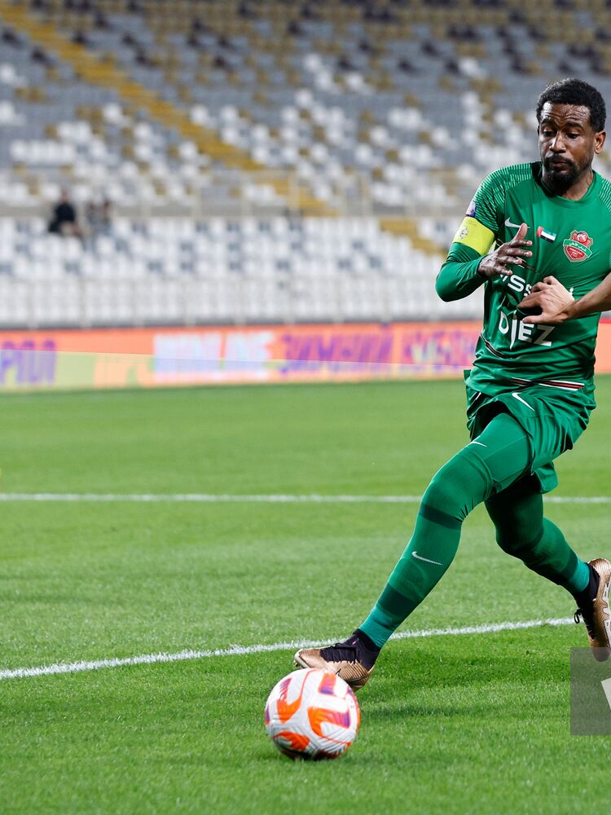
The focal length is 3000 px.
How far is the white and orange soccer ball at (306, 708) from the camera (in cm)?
800.0
